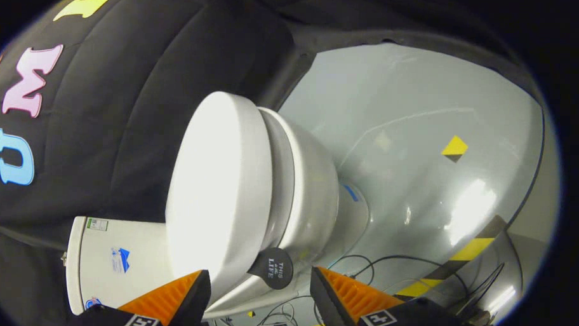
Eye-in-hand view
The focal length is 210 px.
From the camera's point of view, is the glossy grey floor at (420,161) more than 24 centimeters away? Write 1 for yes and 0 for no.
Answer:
1
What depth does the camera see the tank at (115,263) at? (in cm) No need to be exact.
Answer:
around 31 centimeters
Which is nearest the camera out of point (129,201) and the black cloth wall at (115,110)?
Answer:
the black cloth wall at (115,110)
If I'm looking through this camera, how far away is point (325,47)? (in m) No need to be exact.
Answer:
around 0.90 meters
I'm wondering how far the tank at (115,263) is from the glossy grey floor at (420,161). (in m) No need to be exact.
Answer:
around 0.84 meters
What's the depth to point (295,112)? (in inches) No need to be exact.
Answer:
around 37 inches
